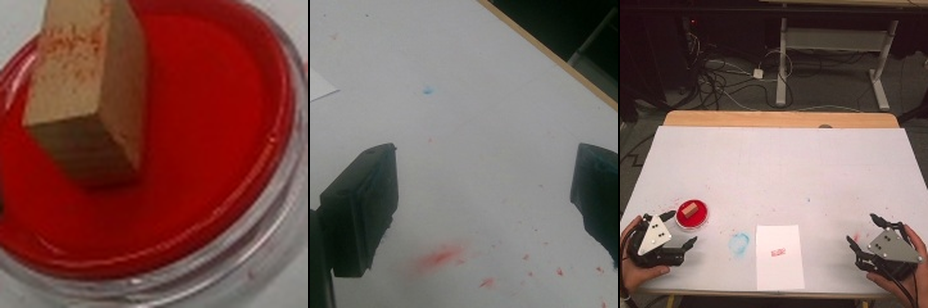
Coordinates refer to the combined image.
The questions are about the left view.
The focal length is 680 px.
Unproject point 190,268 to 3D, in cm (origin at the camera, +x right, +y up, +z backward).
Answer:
(0.7, -2.2, -13.0)

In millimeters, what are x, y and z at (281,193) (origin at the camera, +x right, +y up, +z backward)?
(26, -8, -134)

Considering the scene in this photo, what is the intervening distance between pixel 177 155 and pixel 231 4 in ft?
0.132

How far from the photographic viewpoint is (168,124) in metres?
0.147

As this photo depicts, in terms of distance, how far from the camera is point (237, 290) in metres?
0.135

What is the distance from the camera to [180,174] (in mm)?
138

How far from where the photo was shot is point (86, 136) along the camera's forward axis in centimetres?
12.8

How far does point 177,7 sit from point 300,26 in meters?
0.031

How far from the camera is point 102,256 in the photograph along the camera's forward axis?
13.3 centimetres

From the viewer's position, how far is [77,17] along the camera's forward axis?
0.137m

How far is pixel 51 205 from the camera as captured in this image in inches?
5.73

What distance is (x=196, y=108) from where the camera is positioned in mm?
146
